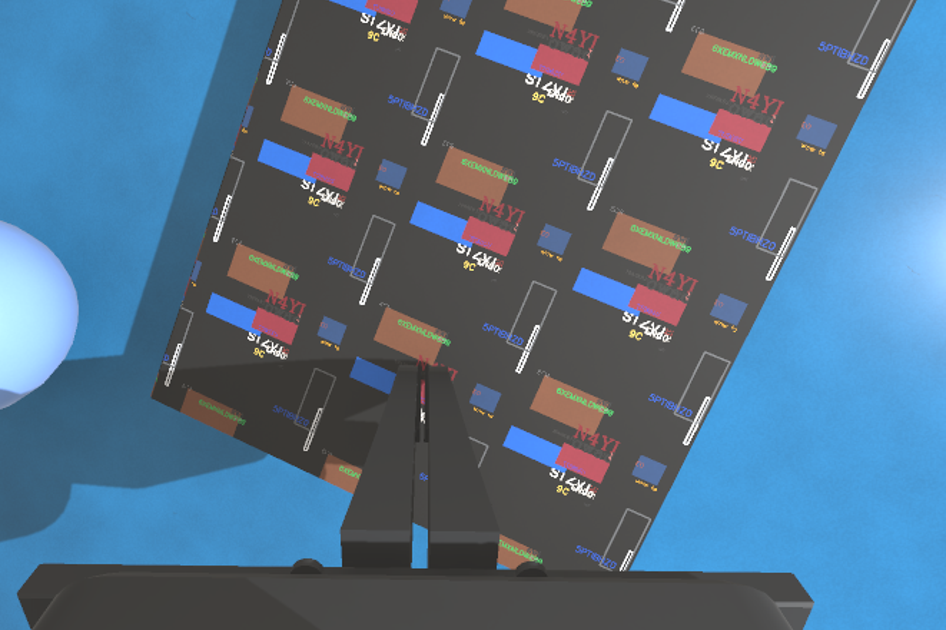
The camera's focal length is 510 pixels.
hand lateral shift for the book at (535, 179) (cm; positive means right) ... +3.2
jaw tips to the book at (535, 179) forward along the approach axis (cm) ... 1.5
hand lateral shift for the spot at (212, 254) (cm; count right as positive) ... -6.7
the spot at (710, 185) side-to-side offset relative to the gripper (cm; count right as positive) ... +7.8
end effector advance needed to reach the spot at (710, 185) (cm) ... 0.8
